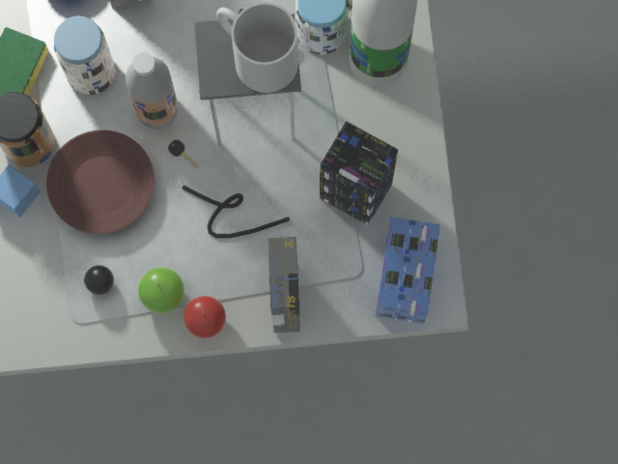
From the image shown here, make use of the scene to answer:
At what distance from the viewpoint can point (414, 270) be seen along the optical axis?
88.91 inches

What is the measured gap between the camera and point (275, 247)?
7.069 feet

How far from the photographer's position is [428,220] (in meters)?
2.352

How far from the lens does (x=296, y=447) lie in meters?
3.196

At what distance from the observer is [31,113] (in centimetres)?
225.3

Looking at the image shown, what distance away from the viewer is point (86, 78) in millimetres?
2323

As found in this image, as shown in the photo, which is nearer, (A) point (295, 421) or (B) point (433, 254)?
(B) point (433, 254)

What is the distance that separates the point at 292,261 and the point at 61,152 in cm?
42.5

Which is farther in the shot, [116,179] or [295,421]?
[295,421]

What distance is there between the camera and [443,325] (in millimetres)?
2315

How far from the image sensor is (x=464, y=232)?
129.93 inches

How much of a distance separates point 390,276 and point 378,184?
0.150m

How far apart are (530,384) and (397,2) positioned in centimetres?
128.2

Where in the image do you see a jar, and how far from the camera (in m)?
(84, 55), 2.262 m

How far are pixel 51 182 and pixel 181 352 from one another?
1.027 feet

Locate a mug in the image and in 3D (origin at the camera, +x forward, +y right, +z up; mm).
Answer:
(263, 43), at (2148, -61, 252)

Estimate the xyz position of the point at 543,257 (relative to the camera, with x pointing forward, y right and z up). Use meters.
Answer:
(3.287, 0.478, -0.052)

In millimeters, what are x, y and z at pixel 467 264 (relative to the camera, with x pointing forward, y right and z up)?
(3284, 324, -66)

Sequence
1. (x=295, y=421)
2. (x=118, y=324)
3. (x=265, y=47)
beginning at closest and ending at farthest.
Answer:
(x=265, y=47)
(x=118, y=324)
(x=295, y=421)
